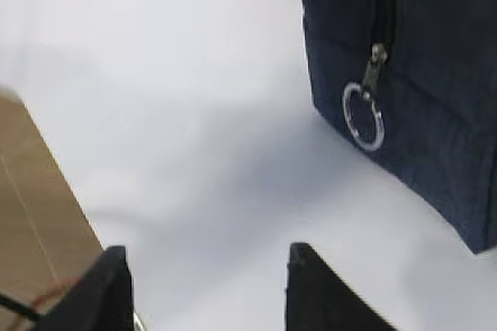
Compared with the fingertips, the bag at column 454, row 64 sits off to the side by 8.8 cm right.
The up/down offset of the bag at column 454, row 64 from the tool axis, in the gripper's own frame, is 2.6 cm up.
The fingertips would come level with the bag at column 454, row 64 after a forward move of 8.7 cm.
